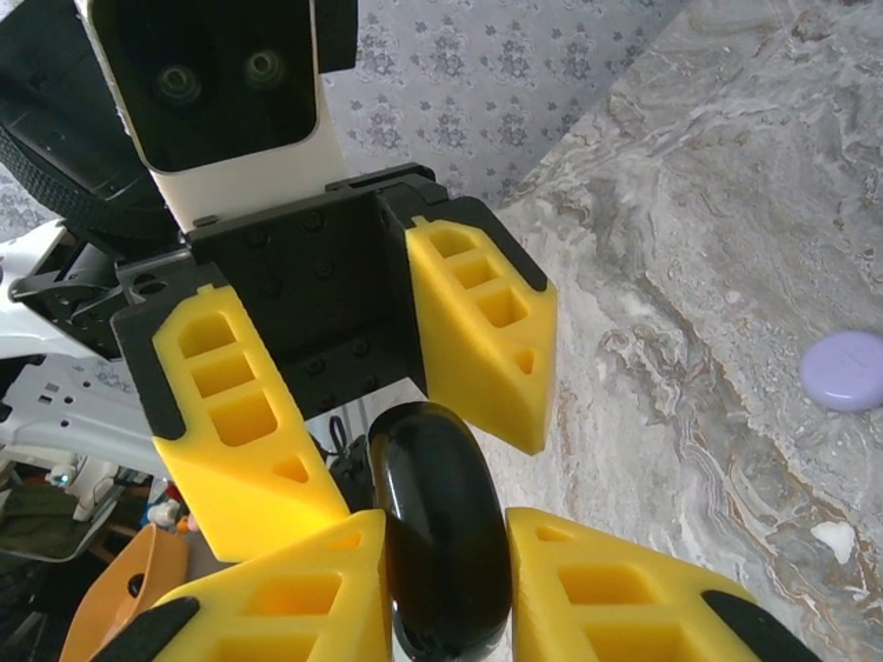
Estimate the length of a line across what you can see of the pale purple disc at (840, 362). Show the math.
Physical size ≈ 4.7 cm
Endpoints: (840, 333), (840, 411)
Size in pixels = 411 − 333 = 78 px
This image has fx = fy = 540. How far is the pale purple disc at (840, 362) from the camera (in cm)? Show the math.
Distance = focal length × physical size / size in pixels = 540 × 4.7 / 78 = 32.5 cm
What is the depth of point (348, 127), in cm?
66.1
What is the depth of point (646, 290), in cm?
46.6
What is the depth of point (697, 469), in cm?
36.0
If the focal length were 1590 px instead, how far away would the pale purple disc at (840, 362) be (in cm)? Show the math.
Distance = focal length × physical size / size in pixels = 1590 × 4.7 / 78 = 95.8 cm
